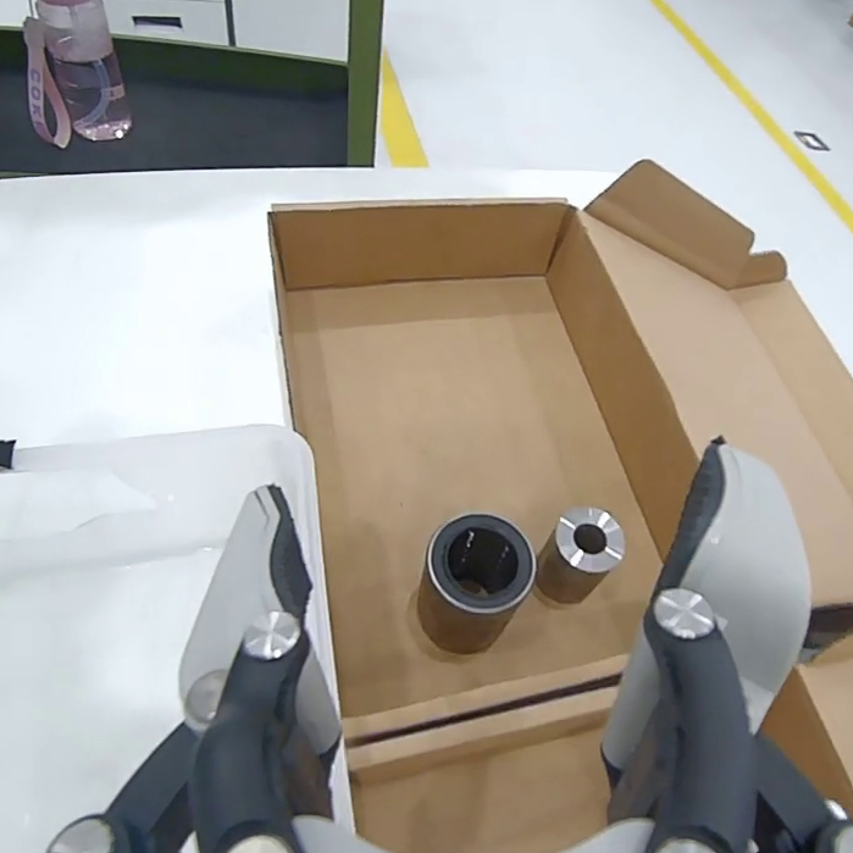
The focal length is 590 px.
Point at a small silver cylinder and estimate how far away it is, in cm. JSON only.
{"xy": [582, 547], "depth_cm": 32.3}
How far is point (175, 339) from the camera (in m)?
0.389
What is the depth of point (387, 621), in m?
0.320
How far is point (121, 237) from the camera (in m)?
0.422
